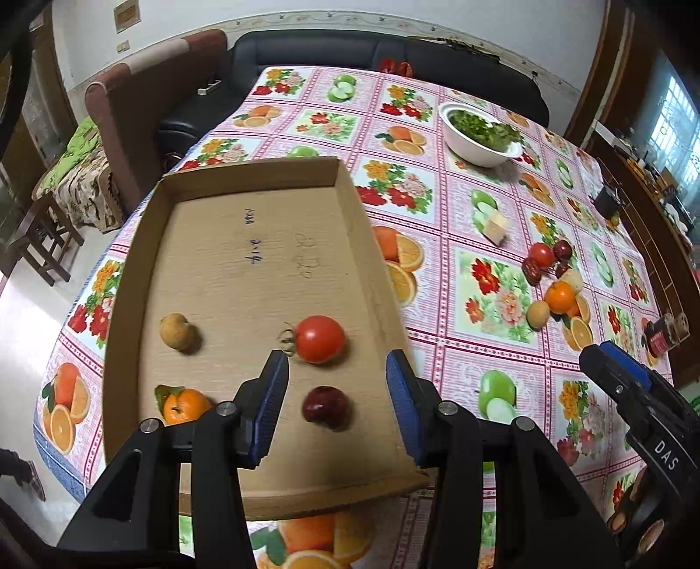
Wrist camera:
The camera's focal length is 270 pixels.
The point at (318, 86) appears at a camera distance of 15.9 in.
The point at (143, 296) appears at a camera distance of 7.7 in.
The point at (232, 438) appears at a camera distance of 2.6 in.
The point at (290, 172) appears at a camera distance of 10.6 in.
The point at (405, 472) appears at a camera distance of 5.8 in.
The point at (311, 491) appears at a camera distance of 5.4 in.
